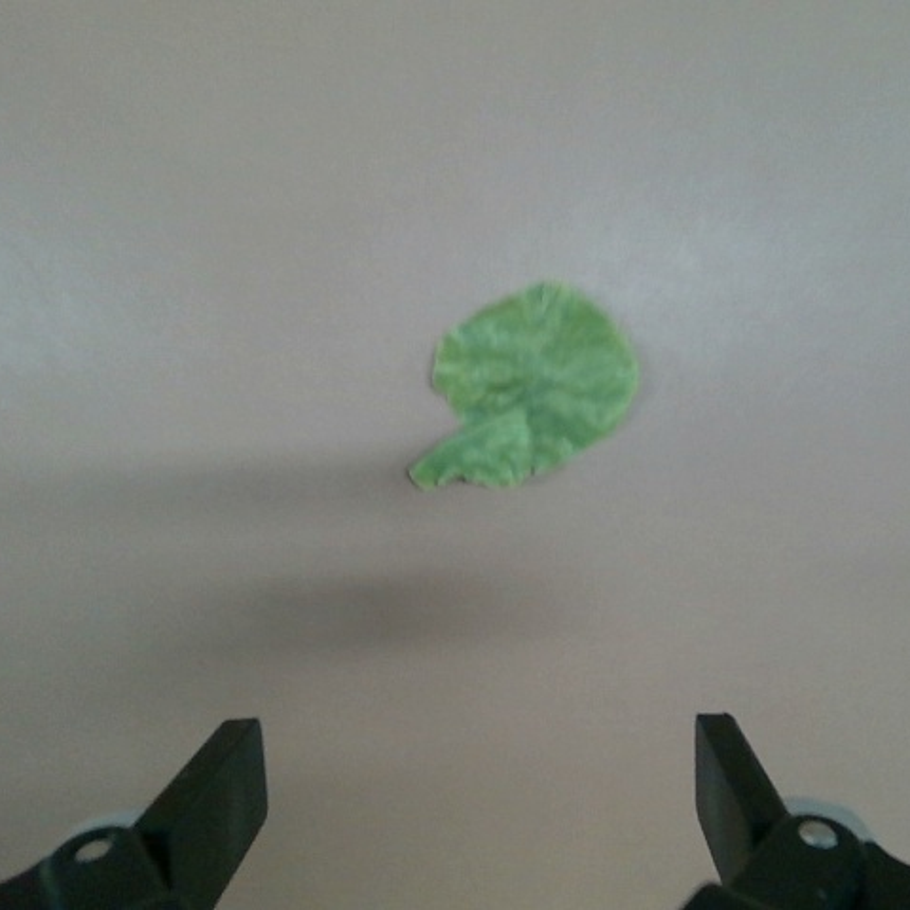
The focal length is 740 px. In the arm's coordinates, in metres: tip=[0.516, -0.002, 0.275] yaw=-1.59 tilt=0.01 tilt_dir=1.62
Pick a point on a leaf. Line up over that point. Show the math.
Leaf: pixel (535, 374)
Where the gripper would land: (511, 503)
Gap right in the image ≈ 0.015 m
Gap up in the image ≈ 0.076 m
Image right, in the arm's axes = (cos(yaw), sin(yaw)) = (cos(-1.59), sin(-1.59)) = (-0.019, -1.000)
Image up, in the arm's axes = (-sin(yaw), cos(yaw)) = (1.000, -0.019)
Move = gap right × image right + gap up × image up = 0.015 × (-0.019, -1.000) + 0.076 × (1.000, -0.019) = (0.076, -0.016) m
Target = tip + move = (0.516, -0.002) + (0.076, -0.016) = (0.592, -0.018) m
Length of the move = √(0.076² + (-0.016)²) = 0.078 m
Lined up already (within 0.02 m)? 0.078 ≥ 0.02, so no
